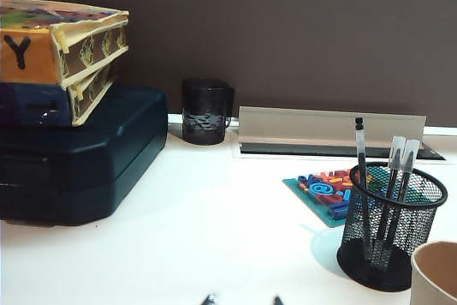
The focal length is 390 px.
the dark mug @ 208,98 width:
8 centimetres
